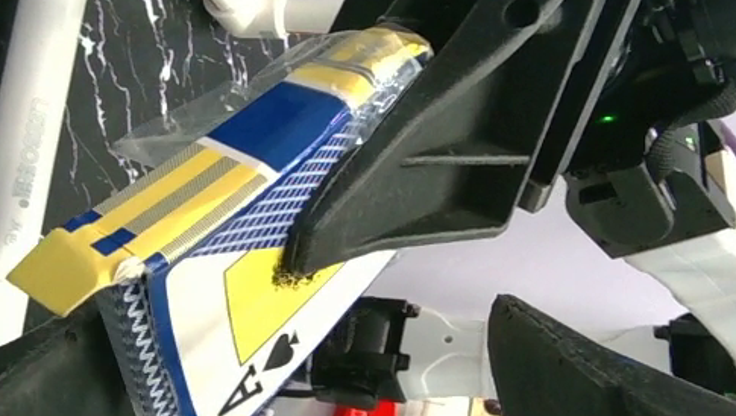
Depth estimate for the point at (551, 397), please. Roughly is fine. Say it as you would aloud.
Eleven centimetres

i need the depth for the point at (114, 395)
Roughly is fine. Say it as you would aloud.
Thirteen centimetres

what's the gap in depth from the point at (512, 64) to the point at (275, 17)
Roughly is fine. Say it as you would aloud.
Twenty-seven centimetres

I need the actual distance from the point at (290, 85) to the point at (275, 17), not the on-screen one. Roughly is fine. Say it as you would aloud.
Thirty-three centimetres

I'd like the distance from the camera to the point at (691, 351). Roughly is fine. Say it as you would aloud.
Forty-eight centimetres

the point at (355, 176) further than 9 centimetres from cam
(Y/N)
Y

